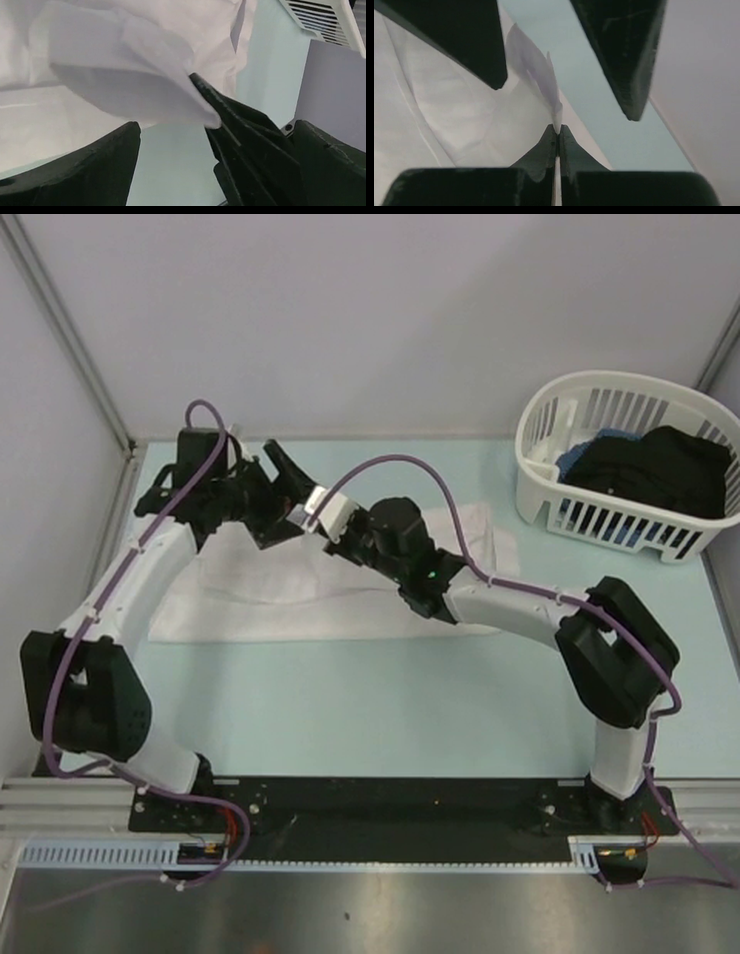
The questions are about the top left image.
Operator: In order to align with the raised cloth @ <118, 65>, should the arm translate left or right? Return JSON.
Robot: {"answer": "left"}
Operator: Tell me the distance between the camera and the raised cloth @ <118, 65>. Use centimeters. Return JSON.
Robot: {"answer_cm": 15}
